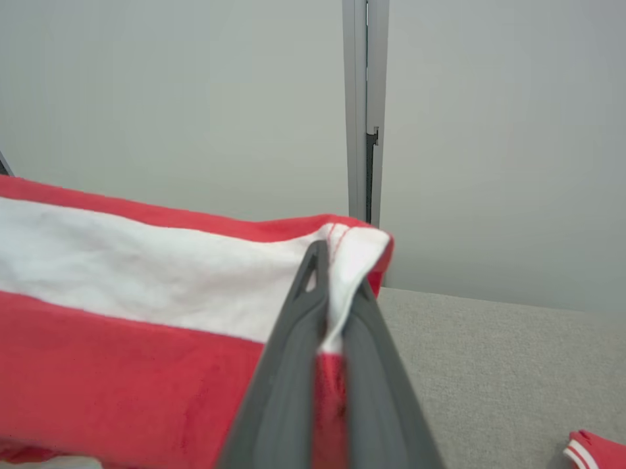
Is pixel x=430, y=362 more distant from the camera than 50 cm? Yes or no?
No
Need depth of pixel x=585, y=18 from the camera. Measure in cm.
39.0 cm
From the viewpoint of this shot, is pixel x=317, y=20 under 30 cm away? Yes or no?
No
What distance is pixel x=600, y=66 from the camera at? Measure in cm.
41.1 cm
